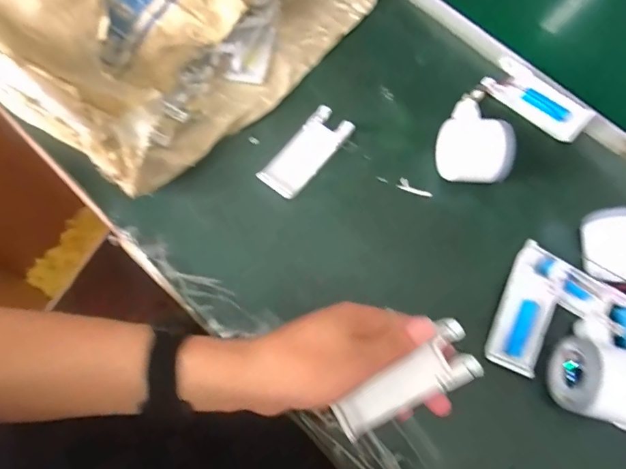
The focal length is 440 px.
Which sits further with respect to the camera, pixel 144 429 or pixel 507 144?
pixel 507 144

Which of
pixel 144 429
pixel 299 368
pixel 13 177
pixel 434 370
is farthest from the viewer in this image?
pixel 13 177

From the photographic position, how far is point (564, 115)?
0.451 metres

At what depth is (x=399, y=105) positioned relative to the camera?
1.549 feet

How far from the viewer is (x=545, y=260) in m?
0.403

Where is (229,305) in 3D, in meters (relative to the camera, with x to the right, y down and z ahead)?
(-0.075, 0.064, 0.394)

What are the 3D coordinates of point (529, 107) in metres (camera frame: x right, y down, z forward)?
(0.225, -0.132, 0.456)

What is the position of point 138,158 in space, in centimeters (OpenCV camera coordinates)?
(-15.4, -6.7, 38.8)

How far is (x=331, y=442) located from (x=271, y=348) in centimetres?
13.3

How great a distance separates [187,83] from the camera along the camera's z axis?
0.457m

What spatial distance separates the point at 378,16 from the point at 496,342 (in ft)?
1.228

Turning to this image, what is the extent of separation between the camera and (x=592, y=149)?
0.450m

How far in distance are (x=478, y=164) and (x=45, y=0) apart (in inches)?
15.73

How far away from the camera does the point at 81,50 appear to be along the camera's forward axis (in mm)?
390

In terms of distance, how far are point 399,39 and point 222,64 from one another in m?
0.200

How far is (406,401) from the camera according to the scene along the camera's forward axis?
0.308 metres

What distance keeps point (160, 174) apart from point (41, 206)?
35.44 inches

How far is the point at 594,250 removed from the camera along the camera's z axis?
1.298ft

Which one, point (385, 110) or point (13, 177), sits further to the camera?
point (13, 177)

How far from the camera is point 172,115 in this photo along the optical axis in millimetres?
432

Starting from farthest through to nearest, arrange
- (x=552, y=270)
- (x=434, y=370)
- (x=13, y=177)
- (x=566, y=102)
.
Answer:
(x=13, y=177)
(x=566, y=102)
(x=552, y=270)
(x=434, y=370)

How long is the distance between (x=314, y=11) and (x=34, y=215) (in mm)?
987

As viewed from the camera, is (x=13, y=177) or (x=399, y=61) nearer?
(x=399, y=61)
